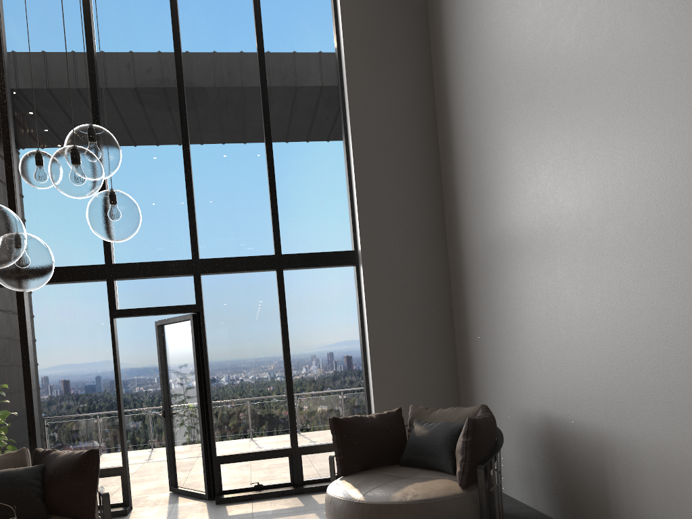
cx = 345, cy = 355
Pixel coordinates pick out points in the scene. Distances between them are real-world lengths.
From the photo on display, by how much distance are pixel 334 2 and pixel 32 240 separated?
5370 mm

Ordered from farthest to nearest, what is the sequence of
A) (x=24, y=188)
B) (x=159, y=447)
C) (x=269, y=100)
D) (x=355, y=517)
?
(x=159, y=447) > (x=269, y=100) > (x=24, y=188) > (x=355, y=517)

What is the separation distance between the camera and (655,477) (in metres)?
3.38

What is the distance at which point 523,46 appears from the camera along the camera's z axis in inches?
175

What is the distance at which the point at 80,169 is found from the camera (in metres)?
2.09

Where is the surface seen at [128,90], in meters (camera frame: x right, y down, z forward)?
(-2.25, -2.74, 6.12)

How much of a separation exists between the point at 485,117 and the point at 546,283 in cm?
176

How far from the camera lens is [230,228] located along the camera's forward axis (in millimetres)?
6281

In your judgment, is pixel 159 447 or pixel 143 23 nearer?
pixel 143 23

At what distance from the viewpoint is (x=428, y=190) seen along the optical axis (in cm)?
637

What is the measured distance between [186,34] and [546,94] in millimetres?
4016

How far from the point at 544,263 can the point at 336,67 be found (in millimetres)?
3601

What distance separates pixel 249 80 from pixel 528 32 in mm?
3150

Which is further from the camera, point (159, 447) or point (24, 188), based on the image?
point (159, 447)

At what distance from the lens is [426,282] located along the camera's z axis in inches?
250

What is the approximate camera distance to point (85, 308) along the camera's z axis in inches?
237

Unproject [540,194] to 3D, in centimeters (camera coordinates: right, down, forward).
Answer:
(144, -120, 438)

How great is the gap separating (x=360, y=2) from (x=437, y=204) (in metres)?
2.27

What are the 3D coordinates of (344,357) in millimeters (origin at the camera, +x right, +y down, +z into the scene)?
(-18, 22, 6473)

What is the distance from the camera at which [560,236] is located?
4156mm

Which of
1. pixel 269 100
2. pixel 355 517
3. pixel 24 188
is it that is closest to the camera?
pixel 355 517

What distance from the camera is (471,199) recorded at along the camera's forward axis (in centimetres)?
565

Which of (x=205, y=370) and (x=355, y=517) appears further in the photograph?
(x=205, y=370)
